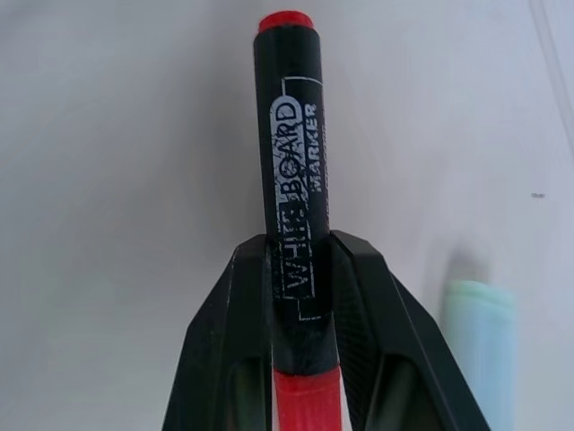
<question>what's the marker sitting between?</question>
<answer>the two black gripper fingers</answer>
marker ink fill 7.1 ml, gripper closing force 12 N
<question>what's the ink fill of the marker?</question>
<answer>7.1 ml</answer>
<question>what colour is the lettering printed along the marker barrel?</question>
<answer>silvery white</answer>
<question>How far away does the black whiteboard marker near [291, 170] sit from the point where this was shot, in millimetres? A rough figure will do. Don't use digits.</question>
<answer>Eighty-five millimetres.</answer>
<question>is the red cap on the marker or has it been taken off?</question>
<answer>The red cap is on the marker.</answer>
